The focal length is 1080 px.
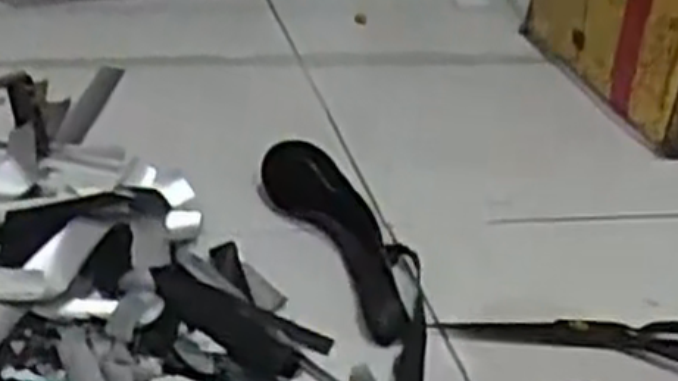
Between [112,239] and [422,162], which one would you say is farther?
[422,162]

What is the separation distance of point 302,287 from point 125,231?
0.155 m

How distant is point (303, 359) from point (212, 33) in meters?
0.668

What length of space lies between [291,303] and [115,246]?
0.499 ft

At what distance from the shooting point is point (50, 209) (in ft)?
3.038

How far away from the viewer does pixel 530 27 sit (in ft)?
4.742

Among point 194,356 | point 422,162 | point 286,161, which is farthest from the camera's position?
point 422,162

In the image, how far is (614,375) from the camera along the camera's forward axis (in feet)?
2.779

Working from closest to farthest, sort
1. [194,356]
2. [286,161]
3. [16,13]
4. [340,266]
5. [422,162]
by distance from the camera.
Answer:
[194,356]
[340,266]
[286,161]
[422,162]
[16,13]

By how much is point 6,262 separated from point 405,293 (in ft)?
1.111

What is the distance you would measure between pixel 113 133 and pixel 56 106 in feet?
0.241

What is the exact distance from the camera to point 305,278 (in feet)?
3.009

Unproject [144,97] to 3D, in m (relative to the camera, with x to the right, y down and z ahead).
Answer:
(-0.229, -0.110, 1.257)

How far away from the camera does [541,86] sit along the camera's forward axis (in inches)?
50.39

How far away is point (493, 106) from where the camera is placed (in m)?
1.257

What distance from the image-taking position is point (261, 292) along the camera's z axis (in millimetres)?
891

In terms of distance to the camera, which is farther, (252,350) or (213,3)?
(213,3)

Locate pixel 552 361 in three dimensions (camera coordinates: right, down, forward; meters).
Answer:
(0.163, 0.131, 0.864)

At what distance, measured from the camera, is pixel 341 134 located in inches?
49.05

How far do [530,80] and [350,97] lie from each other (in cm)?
21.4

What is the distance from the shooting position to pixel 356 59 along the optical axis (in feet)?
4.516

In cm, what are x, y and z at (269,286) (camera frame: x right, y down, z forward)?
(-5.8, 8.0, 89.9)

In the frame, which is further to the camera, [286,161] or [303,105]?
[303,105]
